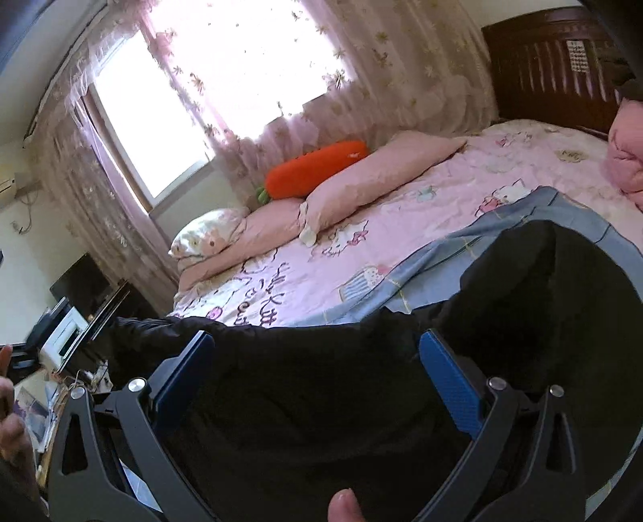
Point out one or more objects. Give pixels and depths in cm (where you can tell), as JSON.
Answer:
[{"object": "curtained window", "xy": [241, 80]}, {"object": "bed", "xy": [462, 177], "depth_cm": 61.9}]

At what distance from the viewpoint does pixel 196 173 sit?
1135 millimetres

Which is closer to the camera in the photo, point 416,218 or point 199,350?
point 199,350

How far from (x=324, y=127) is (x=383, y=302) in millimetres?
919

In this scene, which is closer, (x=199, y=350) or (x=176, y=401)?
(x=176, y=401)

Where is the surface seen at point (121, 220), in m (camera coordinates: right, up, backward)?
(-1.173, 0.245, -1.116)

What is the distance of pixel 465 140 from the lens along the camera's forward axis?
2.507ft

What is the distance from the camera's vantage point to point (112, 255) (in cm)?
124.8

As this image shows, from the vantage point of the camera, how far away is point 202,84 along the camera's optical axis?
0.849 m

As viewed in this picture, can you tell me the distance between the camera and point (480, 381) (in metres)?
0.066

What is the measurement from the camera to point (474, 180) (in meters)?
0.573

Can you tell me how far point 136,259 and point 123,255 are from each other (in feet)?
0.415

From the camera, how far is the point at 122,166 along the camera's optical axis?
1.097 metres

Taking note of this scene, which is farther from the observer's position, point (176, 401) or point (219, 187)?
point (219, 187)

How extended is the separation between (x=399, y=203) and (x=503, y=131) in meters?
0.679

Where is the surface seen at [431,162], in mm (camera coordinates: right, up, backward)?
(407, 355, -769)

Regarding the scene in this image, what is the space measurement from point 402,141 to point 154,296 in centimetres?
169.4

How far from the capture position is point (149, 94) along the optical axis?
88.9cm
